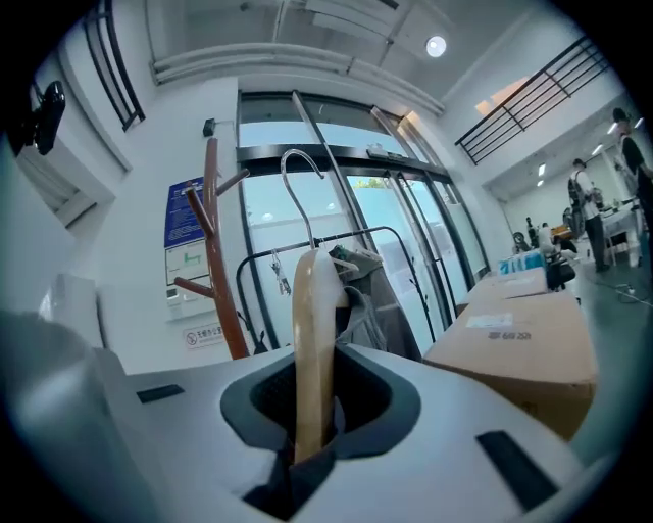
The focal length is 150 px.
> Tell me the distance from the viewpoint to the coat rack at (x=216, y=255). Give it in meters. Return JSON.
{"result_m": 0.24}
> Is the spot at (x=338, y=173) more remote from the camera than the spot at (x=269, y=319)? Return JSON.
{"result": true}
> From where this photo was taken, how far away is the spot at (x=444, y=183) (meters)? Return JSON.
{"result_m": 2.30}
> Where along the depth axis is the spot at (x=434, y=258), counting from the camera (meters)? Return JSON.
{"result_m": 1.56}
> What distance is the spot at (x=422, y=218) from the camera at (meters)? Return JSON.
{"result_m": 1.66}
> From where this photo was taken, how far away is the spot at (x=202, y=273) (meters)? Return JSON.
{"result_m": 0.66}
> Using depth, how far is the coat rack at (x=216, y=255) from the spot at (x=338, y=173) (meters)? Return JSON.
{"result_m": 1.48}
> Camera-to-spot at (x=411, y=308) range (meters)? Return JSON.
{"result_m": 1.35}
